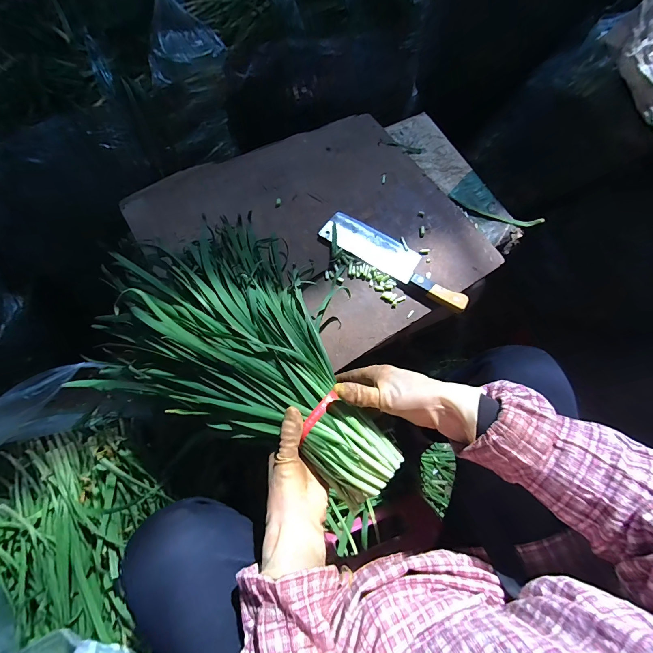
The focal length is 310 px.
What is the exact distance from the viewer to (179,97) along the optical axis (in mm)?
583

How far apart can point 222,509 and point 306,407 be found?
0.188 meters

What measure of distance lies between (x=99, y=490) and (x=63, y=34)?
0.745 m

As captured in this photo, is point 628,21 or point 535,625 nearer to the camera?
point 535,625

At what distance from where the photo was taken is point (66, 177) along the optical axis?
0.554m

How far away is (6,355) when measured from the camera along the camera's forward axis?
635mm

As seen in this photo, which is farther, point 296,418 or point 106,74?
point 106,74

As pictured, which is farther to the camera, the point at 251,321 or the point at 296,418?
the point at 251,321

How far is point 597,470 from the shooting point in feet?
0.920

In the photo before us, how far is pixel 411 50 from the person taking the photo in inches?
29.97

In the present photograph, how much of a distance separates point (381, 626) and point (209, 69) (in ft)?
2.868

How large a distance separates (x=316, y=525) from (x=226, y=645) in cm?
14.4

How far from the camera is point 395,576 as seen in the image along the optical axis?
34.4 cm

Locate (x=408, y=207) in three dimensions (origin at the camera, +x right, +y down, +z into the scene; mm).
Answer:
(150, -217, 571)

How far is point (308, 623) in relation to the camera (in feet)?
0.902

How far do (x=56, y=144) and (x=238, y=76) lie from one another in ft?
1.214

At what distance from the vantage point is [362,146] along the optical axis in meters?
0.619

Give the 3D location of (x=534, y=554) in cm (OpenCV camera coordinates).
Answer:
(22.8, 25.0, 34.2)

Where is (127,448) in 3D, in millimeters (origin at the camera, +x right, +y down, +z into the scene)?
(-322, 197, 506)

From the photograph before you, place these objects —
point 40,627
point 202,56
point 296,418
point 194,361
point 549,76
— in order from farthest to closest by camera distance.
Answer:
1. point 549,76
2. point 202,56
3. point 40,627
4. point 194,361
5. point 296,418

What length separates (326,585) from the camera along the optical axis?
0.305 metres

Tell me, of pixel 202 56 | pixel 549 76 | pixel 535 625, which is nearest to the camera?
pixel 535 625

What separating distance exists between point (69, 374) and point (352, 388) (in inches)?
19.26
